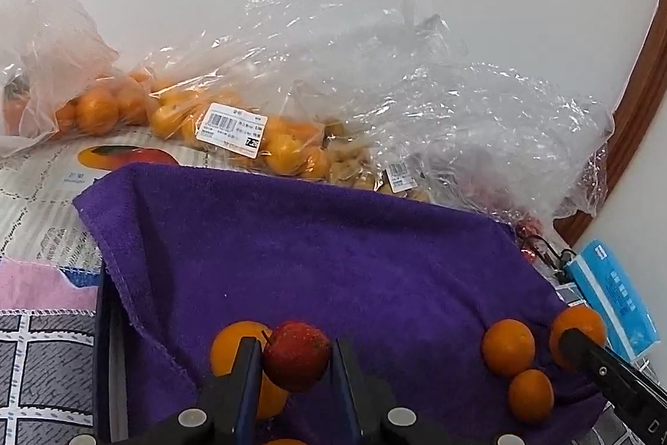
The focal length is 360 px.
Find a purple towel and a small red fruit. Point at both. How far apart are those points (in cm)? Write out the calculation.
Purple towel: at (200, 249), depth ≈ 20.7 cm
Small red fruit: at (295, 356), depth ≈ 11.0 cm
Offset across the image ≈ 6.5 cm
Depth offset = 20.7 - 11.0 = 9.7 cm
Total distance = √(offset across the image² + depth offset²) = √(6.5² + 9.7²) = 11.7 cm
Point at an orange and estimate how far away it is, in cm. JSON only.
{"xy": [506, 342], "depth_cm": 20.5}
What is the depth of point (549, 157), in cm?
28.3
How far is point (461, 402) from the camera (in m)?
0.188
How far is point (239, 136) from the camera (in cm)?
28.8
